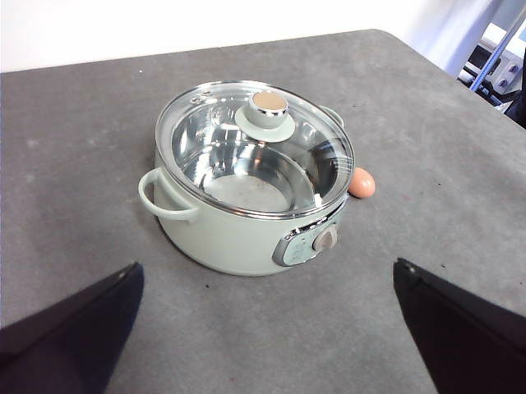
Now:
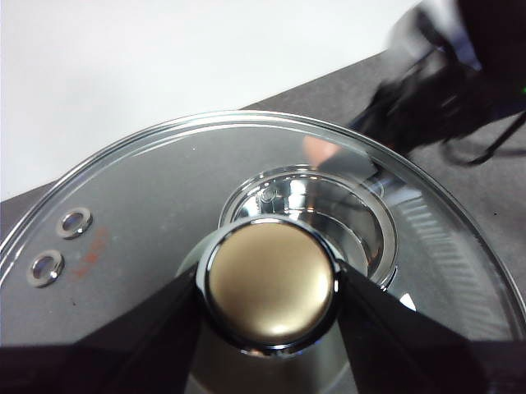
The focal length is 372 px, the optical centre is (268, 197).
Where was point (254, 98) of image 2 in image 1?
[215, 37]
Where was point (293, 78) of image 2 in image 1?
[260, 28]
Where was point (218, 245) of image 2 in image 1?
moved
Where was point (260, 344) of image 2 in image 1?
moved
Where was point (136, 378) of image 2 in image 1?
on the gripper
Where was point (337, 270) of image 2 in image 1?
on the gripper
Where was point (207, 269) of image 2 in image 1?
moved
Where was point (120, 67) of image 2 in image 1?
out of view
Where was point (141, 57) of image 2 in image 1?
out of view
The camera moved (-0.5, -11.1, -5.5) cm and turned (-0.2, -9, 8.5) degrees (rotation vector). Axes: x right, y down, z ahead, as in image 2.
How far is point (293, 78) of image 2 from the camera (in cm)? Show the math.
Match in image 1: (260, 28)
Lens distortion: small
Without the rotation = (260, 28) rotated by (0.2, 9, -8.5) degrees = (293, 25)
Parallax in y = 25 - 78 = -53 px
Pixels from centre = 25 - 197 = -172 px
Depth = (focal length * move down - pixels from centre * move ahead) / parallax = (372 * (-11.1) - (-172) * (-5.5)) / (-53) = (-4129.2 - 946) / (-53) = -5075.2 / (-53) = 95.8 cm
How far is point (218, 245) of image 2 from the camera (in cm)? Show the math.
Match in image 1: it moved, so can't triangulate
Depth by eye: about 11.2 cm
